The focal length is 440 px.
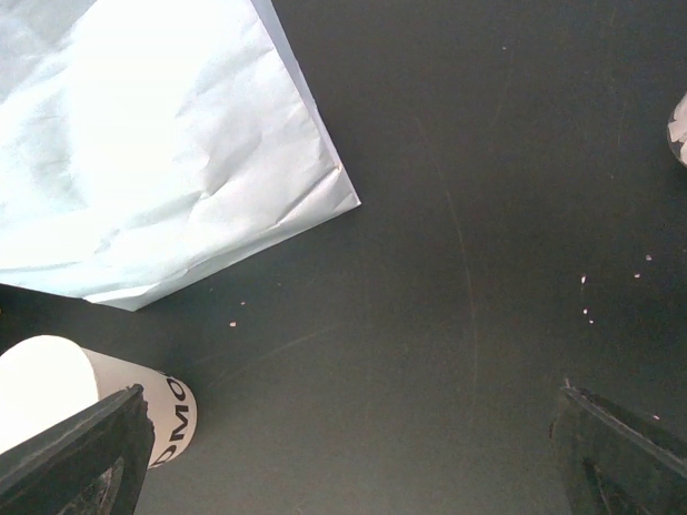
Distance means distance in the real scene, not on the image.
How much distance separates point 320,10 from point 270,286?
27.7 centimetres

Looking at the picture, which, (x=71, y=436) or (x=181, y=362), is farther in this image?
(x=181, y=362)

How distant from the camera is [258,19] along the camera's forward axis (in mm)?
174

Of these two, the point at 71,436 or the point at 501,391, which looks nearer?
the point at 71,436

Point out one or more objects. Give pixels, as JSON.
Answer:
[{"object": "white paper cup", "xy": [135, 376]}]

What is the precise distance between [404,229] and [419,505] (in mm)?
181

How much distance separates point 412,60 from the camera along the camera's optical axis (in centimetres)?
36.9

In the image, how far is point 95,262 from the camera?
0.813 ft

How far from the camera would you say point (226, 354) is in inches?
12.72

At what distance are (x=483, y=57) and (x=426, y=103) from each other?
0.198 feet

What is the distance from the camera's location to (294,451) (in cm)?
28.7

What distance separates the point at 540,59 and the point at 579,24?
41mm

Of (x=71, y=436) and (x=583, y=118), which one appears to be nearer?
(x=71, y=436)

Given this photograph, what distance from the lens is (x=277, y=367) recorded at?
309mm

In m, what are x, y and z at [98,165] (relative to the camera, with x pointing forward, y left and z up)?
(0.189, 0.108, 0.040)

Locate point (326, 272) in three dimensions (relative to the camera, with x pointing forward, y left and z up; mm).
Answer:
(324, 13, -11)

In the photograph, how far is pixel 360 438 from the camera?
279 millimetres

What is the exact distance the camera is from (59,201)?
196 millimetres
